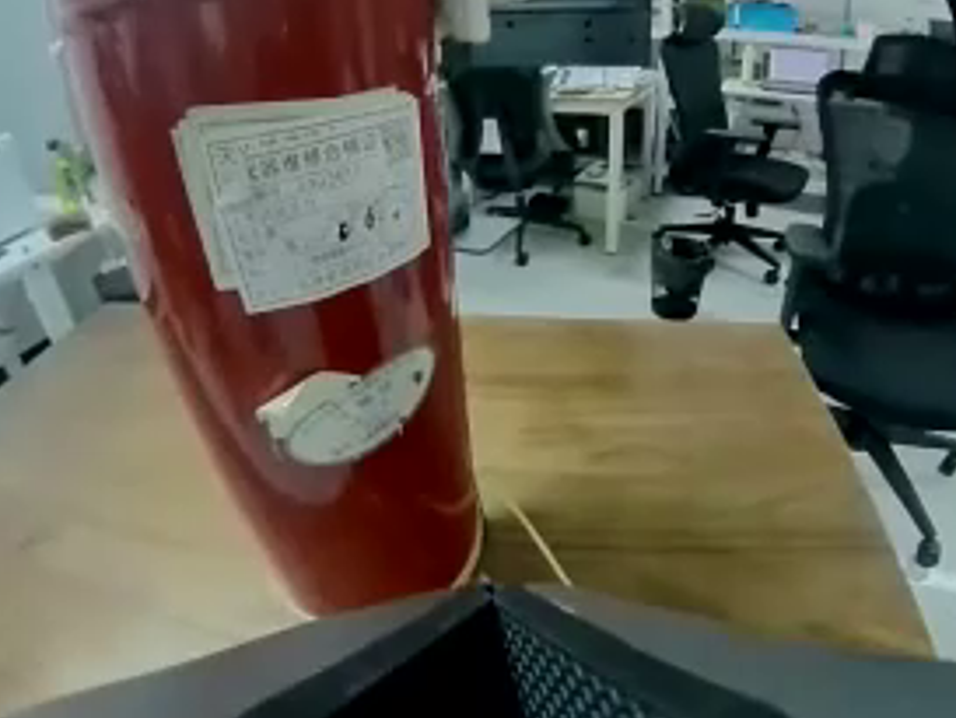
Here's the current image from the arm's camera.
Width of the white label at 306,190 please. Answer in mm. roughly 69 mm
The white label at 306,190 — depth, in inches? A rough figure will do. It's roughly 6 in from the lens.
